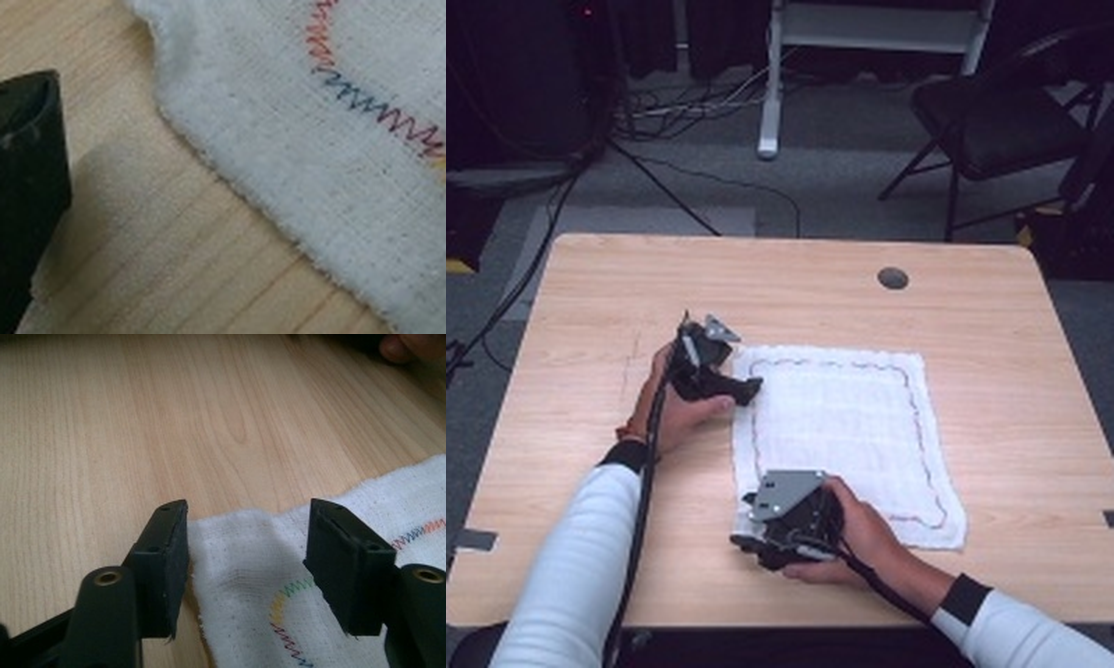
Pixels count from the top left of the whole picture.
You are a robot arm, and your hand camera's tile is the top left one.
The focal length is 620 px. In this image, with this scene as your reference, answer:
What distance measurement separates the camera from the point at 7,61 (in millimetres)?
115

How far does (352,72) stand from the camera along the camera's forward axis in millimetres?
113

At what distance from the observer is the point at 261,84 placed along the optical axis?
112 mm

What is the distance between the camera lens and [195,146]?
0.108 meters

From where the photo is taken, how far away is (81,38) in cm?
11.6

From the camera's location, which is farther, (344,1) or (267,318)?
(344,1)

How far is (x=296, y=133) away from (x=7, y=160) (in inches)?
2.04

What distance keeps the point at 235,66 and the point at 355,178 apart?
1.17 inches

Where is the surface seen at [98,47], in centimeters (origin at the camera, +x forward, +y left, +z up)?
(11.5, 2.3, 2.2)

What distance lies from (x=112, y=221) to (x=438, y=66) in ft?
0.213

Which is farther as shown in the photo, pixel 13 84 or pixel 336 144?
pixel 336 144

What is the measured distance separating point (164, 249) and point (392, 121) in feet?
0.150

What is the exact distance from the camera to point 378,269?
0.326 feet

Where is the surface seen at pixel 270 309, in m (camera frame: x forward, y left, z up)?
(0.097, -0.007, -0.022)

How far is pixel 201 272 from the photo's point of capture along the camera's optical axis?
0.327ft

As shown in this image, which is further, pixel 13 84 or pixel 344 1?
pixel 344 1

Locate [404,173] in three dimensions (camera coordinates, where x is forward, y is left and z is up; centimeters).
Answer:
(10.5, -3.1, -0.1)

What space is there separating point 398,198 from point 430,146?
0.038 feet

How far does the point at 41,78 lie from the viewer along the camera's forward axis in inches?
3.43

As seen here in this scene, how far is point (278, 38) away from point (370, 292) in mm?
49

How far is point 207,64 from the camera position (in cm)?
11.4
